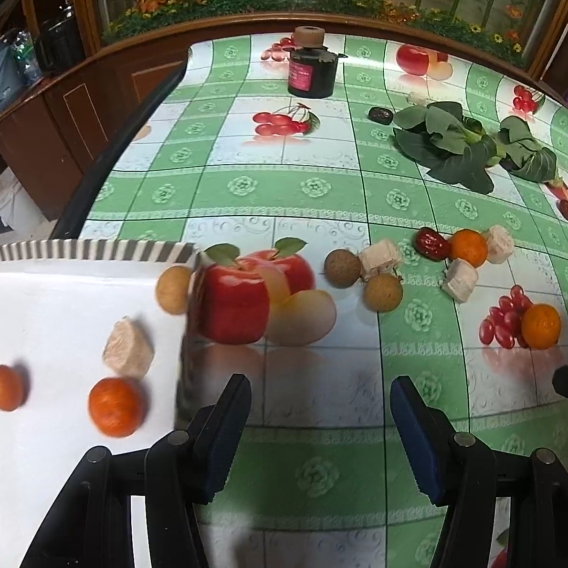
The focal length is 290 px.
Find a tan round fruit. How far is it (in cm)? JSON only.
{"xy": [383, 294], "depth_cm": 16.5}
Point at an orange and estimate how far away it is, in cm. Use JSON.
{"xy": [541, 321], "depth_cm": 16.3}
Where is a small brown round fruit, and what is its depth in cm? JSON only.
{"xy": [173, 283], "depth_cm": 14.8}
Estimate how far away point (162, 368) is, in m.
0.151
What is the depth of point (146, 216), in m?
0.196
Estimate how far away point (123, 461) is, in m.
0.066
